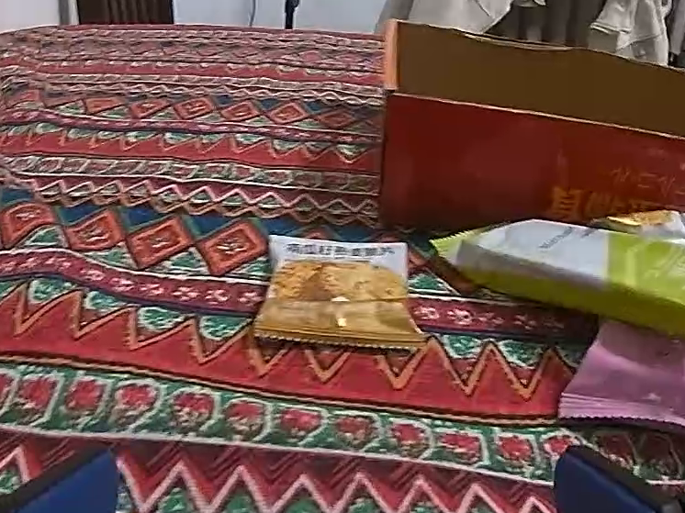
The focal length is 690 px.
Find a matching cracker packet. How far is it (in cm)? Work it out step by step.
Position in the image: (340, 292)
Edge pixels: (268, 288), (407, 297)
Apparent size = √((407 - 268)² + (297 - 288)²) = 139 px
True size ≈ 5.5 cm
Distance = focal length · true size / apparent size = 690 · 5.5 / 139 = 27.3 cm
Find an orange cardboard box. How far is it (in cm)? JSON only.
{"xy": [528, 150], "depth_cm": 32.0}
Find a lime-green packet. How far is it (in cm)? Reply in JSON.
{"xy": [601, 269], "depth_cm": 25.5}
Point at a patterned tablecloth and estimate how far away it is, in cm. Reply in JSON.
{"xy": [87, 260], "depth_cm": 29.1}
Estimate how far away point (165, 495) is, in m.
0.189
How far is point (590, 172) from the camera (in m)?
0.323
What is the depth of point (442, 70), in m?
0.520
